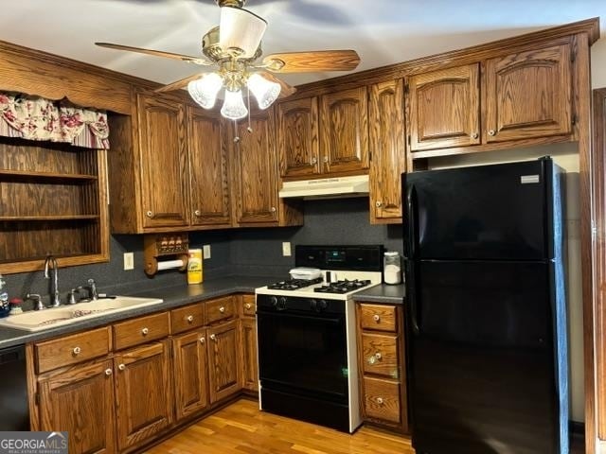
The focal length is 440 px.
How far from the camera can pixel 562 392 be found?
2127 mm

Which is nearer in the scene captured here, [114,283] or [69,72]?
[69,72]

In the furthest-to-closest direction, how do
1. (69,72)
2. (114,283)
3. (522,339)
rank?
(114,283) > (69,72) > (522,339)

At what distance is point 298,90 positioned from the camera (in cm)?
318

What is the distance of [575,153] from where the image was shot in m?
2.50

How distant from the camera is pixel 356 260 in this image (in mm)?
3221

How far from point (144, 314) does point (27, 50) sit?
5.07ft

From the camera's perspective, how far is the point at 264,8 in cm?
191

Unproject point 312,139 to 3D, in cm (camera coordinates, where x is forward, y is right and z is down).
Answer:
(315, 7, -63)

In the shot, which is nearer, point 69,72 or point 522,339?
point 522,339

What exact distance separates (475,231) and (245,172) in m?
1.92

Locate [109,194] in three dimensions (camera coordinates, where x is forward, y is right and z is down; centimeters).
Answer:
(295, -131, -22)

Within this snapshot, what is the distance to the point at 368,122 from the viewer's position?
291cm

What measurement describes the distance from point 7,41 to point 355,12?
174cm

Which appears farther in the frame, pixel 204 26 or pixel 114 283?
pixel 114 283

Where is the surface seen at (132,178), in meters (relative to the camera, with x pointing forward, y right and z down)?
(2.85, -1.12, -0.32)

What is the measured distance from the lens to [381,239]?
126 inches

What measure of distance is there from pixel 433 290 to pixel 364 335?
23.5 inches

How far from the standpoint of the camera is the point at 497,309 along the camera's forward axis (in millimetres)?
2105

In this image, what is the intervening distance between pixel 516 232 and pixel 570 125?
698 millimetres

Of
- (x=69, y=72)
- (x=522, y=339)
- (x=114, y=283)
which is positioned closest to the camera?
(x=522, y=339)

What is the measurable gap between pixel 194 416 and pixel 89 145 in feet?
6.18

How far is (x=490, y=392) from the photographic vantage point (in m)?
2.15
